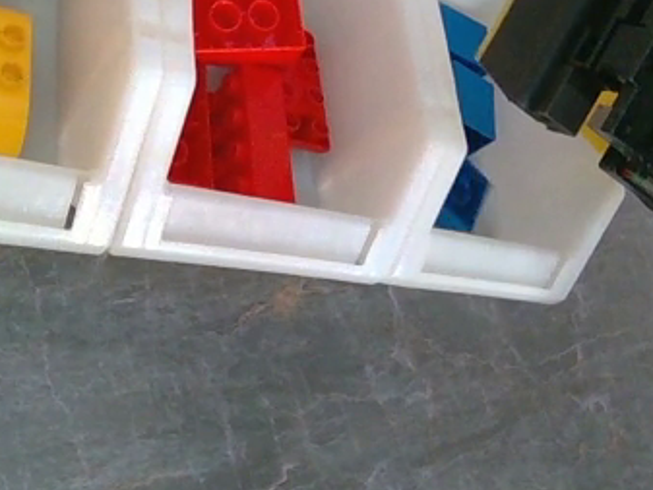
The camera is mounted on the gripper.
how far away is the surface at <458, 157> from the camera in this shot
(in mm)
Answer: Around 306 mm.
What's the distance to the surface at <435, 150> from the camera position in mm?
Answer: Around 298 mm.
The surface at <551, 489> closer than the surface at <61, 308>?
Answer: No.
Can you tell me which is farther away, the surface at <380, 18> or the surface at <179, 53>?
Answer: The surface at <380, 18>.
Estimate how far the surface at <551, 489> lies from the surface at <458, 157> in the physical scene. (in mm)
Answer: Around 187 mm.
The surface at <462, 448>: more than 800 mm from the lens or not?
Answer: No.
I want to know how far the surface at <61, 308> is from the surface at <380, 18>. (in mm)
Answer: Around 179 mm.
